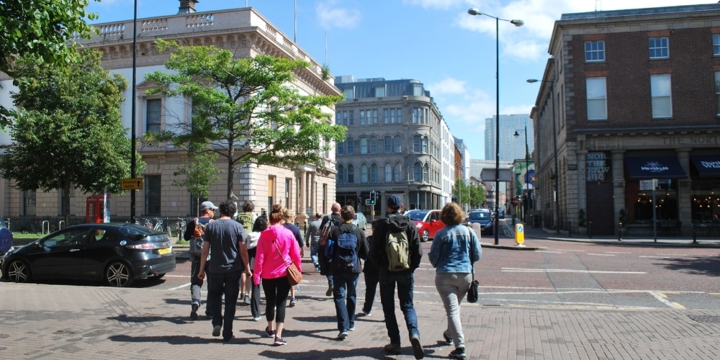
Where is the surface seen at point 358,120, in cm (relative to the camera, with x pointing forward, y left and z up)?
(7550, 24, 808)

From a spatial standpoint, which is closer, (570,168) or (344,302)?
(344,302)

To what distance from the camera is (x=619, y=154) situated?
3169 cm

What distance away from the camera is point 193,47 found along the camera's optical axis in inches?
840

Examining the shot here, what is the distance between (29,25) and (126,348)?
5.09m

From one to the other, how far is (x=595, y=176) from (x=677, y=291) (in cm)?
2183

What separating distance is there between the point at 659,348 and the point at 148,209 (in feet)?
105

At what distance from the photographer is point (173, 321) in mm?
8023

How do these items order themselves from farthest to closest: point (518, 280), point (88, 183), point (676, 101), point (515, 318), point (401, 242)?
1. point (676, 101)
2. point (88, 183)
3. point (518, 280)
4. point (515, 318)
5. point (401, 242)

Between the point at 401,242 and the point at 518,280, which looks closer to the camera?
the point at 401,242

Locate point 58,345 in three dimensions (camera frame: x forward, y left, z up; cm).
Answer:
(662, 360, -197)

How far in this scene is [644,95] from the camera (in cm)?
3172

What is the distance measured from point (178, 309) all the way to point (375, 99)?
6695 cm

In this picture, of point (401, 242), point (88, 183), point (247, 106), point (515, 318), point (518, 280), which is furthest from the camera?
point (88, 183)

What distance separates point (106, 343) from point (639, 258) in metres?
16.7

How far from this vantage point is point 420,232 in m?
25.2

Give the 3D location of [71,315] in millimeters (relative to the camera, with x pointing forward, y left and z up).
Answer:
(8391, 4359, -2041)

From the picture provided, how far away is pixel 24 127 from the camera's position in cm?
2227

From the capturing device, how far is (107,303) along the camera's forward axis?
30.8 feet

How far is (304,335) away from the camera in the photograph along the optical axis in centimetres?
722

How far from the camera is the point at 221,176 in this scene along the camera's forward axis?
3250 centimetres

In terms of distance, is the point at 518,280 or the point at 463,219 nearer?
the point at 463,219

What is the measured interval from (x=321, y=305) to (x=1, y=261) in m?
10.4
